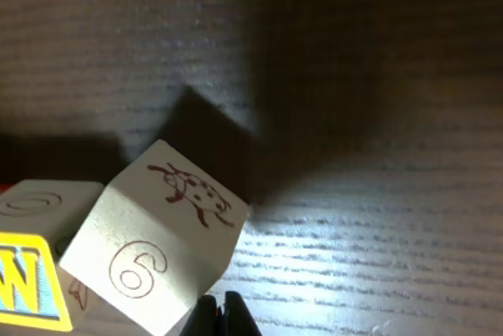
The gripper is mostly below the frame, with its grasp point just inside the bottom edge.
Horizontal alignment with the white block at pixel <147, 255> requires moving which way, left or right? -> Left.
How far should the fingers shift up or down, in the wrist frame, to be in line with the white block at pixel <147, 255>? In millimetres, please. -> Up 19mm.
